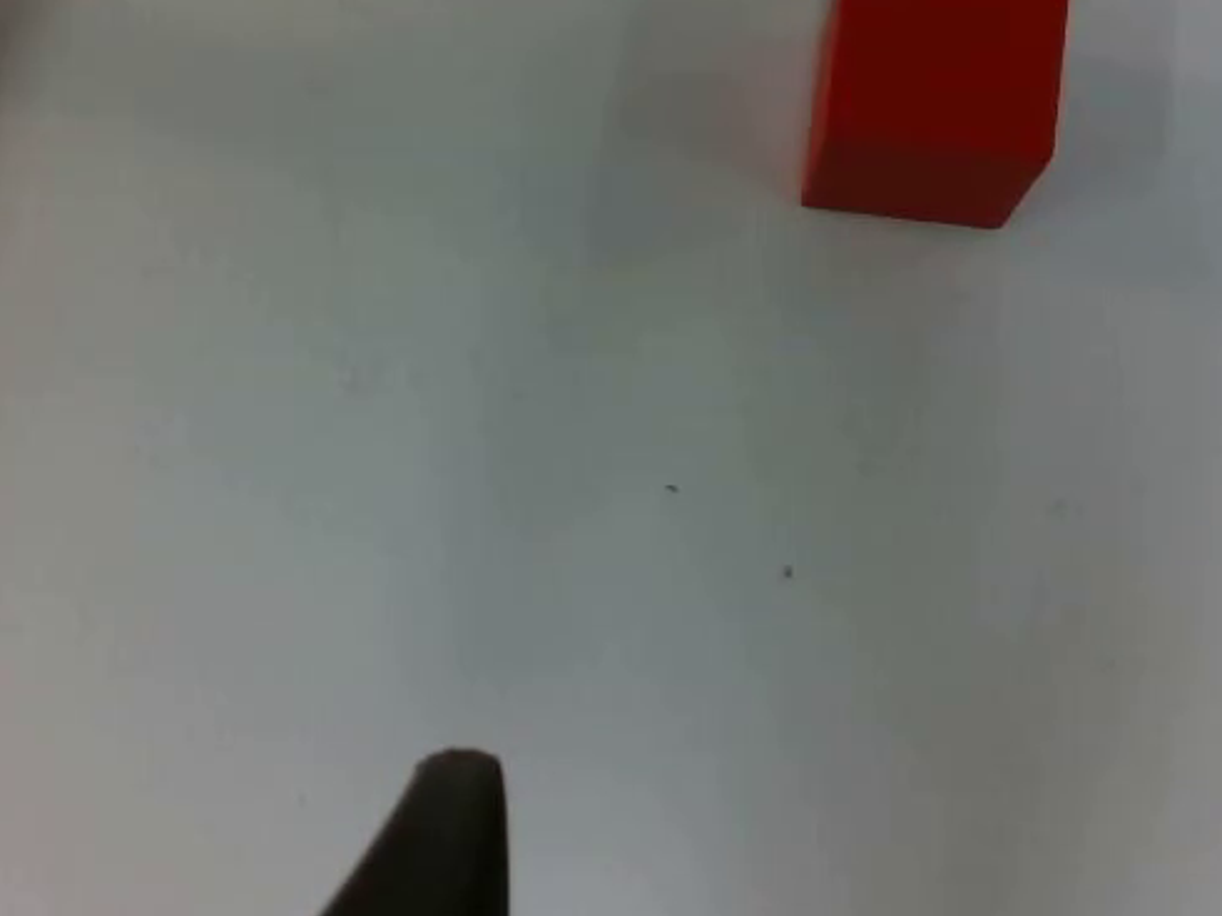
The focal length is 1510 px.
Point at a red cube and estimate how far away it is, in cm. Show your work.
Location: (934, 120)
Opposite edges: (822, 63), (1059, 89)
Apparent size = sqrt((1059 - 822)^2 + (89 - 63)^2) = 238 px
Actual size: about 5.1 cm
Depth = focal length * actual size / apparent size = 1510 * 5.1 / 238 = 32.4 cm
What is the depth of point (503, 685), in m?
0.358
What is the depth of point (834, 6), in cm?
34.4
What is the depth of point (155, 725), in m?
0.360
